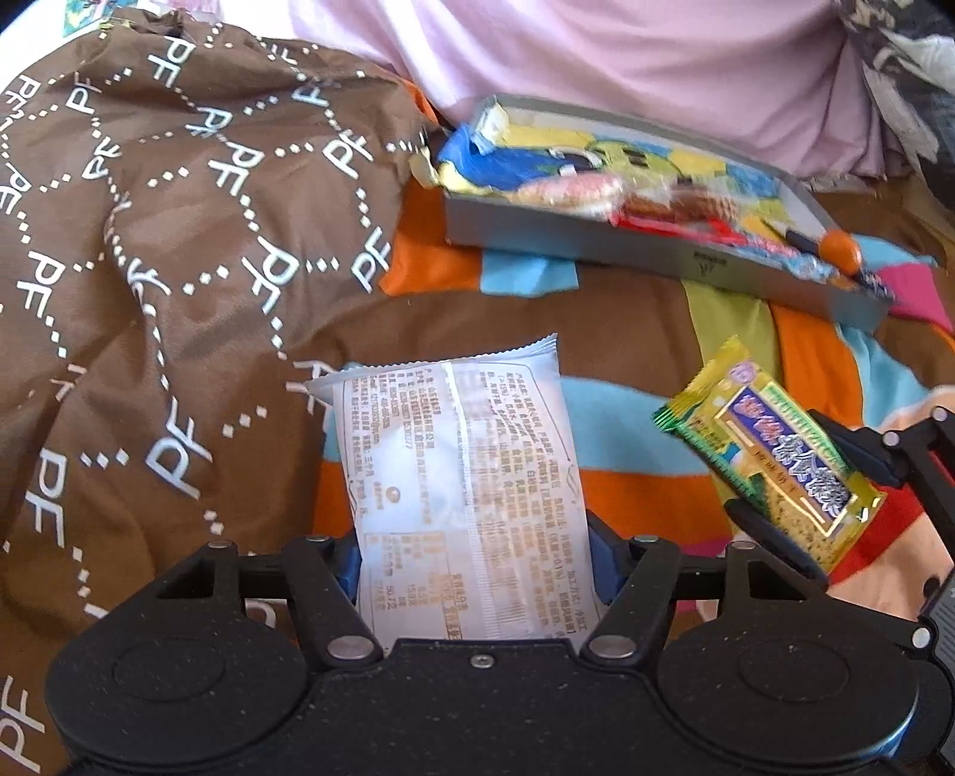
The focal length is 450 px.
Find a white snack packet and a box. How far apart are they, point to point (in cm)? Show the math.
White snack packet: at (462, 478), depth ≈ 13.0 cm
Box: at (482, 222), depth ≈ 24.7 cm
Gap in the image plane ≈ 13.1 cm
Depth gap = 24.7 - 13.0 = 11.7 cm
Distance = sqrt(gap in the image plane^2 + depth gap^2) = sqrt(13.1^2 + 11.7^2) = 17.6 cm
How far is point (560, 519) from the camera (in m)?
0.128
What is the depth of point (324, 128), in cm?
21.8
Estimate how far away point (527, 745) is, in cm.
4.2
